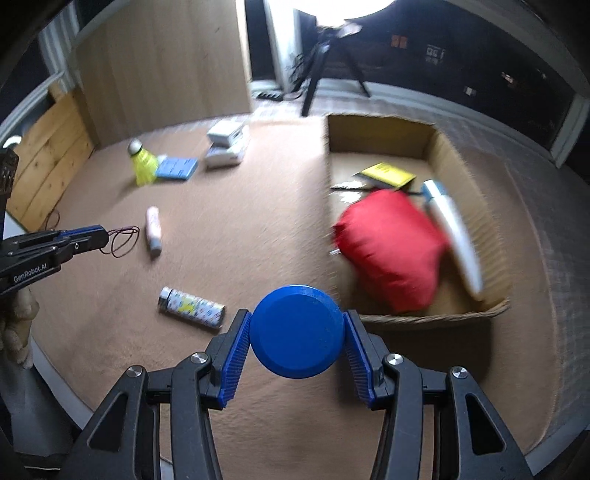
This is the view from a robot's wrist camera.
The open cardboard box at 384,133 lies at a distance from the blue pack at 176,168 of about 32.4 centimeters.
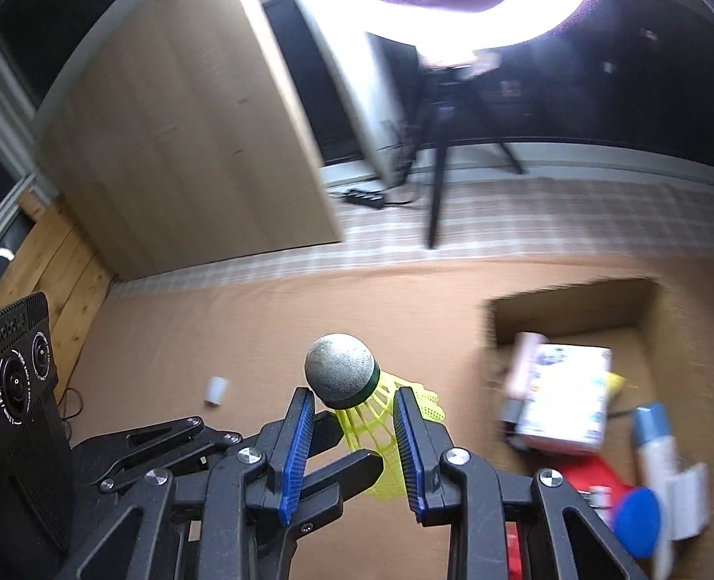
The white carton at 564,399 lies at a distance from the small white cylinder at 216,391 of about 32.7 centimeters.
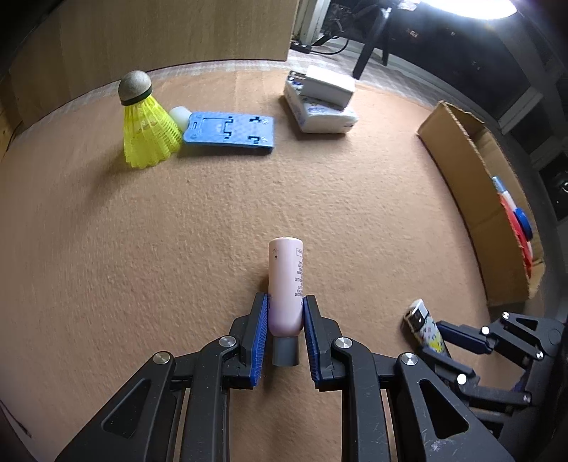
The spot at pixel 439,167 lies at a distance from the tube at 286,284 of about 25.8 centimeters.
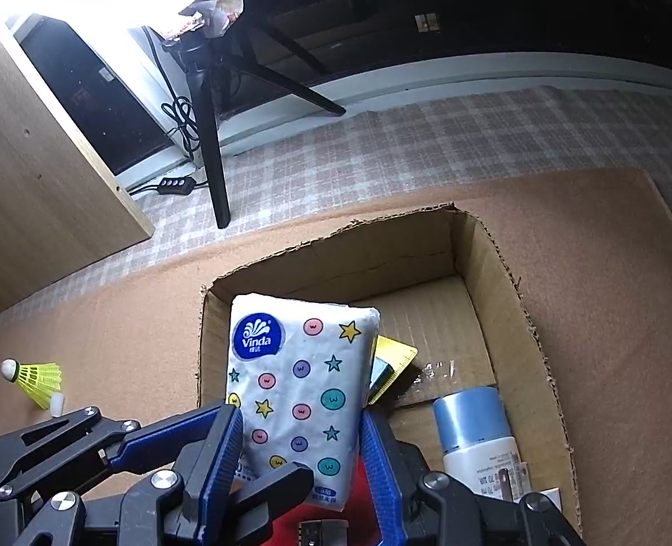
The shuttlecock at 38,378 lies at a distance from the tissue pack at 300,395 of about 38.8 centimeters.
